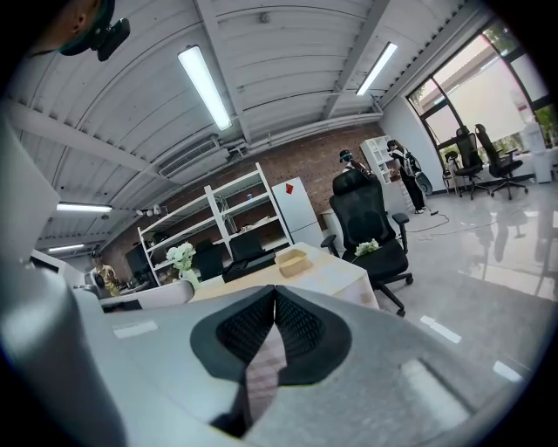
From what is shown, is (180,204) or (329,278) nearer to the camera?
(329,278)

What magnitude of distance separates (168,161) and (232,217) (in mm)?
1711

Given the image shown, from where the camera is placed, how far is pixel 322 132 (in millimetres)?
2702

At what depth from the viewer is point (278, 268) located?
0.56 meters

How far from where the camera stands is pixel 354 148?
273.4cm

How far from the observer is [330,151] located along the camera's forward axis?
272.6cm

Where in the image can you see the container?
(291,261)

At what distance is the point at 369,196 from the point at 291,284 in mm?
1070

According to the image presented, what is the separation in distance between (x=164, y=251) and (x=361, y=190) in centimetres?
399.8

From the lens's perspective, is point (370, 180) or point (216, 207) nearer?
point (370, 180)

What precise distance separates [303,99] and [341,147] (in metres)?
1.42

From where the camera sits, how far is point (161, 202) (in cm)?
268.1

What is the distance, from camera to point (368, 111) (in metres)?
2.62

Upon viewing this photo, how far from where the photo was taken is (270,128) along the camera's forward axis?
2507 millimetres

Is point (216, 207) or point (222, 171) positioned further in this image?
point (222, 171)

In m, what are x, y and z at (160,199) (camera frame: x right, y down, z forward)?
(-2.837, -0.523, 2.576)

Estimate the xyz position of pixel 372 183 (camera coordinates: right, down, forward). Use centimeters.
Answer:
(84.3, -32.8, 99.2)

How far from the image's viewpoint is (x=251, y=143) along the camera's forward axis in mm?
2498
